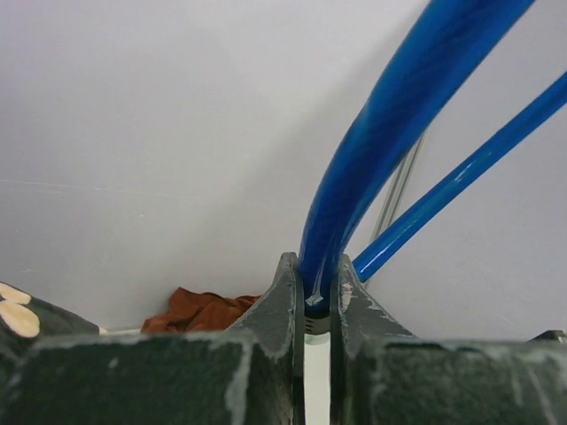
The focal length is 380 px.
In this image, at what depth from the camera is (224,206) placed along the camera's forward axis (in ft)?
2.386

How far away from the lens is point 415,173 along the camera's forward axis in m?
0.920

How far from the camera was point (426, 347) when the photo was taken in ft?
0.107

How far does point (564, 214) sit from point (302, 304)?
0.757 metres

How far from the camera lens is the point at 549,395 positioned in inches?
1.14

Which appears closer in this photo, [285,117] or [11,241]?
[11,241]

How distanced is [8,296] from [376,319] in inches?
18.59

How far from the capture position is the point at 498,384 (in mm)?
30

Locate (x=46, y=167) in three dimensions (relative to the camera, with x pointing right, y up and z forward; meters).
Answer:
(-0.322, 0.061, 0.559)

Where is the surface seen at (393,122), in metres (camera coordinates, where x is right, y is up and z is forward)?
(0.021, 0.017, 0.071)

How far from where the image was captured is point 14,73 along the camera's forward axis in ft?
1.646

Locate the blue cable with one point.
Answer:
(387, 133)

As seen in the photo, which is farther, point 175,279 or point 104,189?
point 175,279

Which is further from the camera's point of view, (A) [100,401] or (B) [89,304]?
(B) [89,304]

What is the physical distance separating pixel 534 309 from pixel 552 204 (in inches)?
8.06

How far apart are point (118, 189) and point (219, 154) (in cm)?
16.9

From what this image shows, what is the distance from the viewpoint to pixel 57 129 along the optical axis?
54.8 cm

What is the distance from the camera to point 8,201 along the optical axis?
0.550 metres
